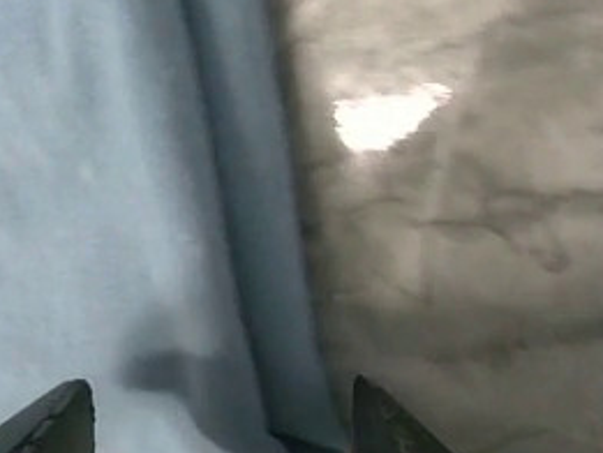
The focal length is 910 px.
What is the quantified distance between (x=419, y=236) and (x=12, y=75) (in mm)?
74

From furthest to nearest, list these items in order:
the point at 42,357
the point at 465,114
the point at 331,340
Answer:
1. the point at 42,357
2. the point at 331,340
3. the point at 465,114

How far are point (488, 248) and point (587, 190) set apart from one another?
1.7 cm

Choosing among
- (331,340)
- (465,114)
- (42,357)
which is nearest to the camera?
(465,114)

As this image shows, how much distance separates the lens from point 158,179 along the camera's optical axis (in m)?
0.139

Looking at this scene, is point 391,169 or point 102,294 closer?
point 391,169

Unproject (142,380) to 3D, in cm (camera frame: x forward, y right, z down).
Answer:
(17.1, -3.1, 2.9)

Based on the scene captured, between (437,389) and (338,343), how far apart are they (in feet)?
0.059

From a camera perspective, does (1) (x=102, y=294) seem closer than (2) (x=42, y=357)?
Yes

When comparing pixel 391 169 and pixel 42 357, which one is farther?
pixel 42 357

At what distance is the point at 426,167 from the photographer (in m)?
0.125

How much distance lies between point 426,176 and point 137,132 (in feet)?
0.144

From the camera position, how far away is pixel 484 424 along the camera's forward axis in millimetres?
138

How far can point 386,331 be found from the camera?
0.141m

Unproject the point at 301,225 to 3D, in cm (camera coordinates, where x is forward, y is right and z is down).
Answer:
(14.2, 0.0, 0.0)

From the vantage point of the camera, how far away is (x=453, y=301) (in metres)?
0.132

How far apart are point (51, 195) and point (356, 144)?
0.198 feet

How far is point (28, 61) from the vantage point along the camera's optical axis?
148mm

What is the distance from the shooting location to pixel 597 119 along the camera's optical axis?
4.31 inches

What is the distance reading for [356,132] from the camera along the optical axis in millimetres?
129

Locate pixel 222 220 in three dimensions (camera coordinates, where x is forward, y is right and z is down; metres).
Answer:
(0.143, -0.013, -0.001)

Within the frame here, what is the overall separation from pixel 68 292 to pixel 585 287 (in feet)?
0.323

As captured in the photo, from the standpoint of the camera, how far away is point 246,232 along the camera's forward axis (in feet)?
0.468
